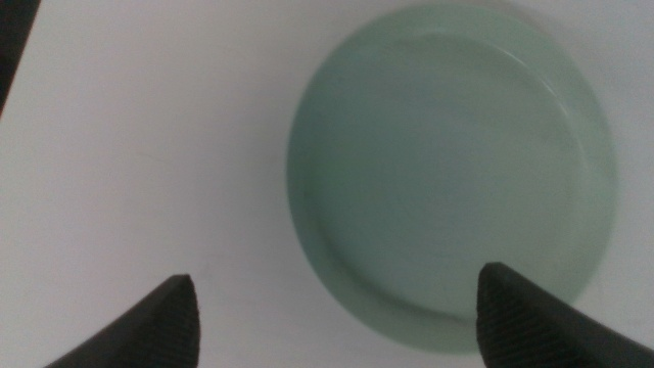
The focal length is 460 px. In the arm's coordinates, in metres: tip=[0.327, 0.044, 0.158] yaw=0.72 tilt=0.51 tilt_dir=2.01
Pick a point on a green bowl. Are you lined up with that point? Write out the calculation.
Green bowl: at (450, 174)
Going straight down, the gripper lands at: (302, 266)
Offset right in the picture ≈ 0.086 m
Offset up in the picture ≈ 0.047 m
Picture right, in the arm's axes = (cos(yaw), sin(yaw)) = (cos(0.72), sin(0.72)) = (0.752, 0.659)
Picture up, in the arm's axes = (-sin(yaw), cos(yaw)) = (-0.659, 0.752)
Move = offset right · picture right + offset up · picture up = 0.086 · (0.752, 0.659) + 0.047 · (-0.659, 0.752) = (0.034, 0.092) m
Goal = tip + move = (0.327, 0.044) + (0.034, 0.092) = (0.361, 0.136) m
Distance to move = √(0.034² + 0.092²) = 0.098 m
Lined up (within 0.02 m)? 0.098 ≥ 0.02, so no
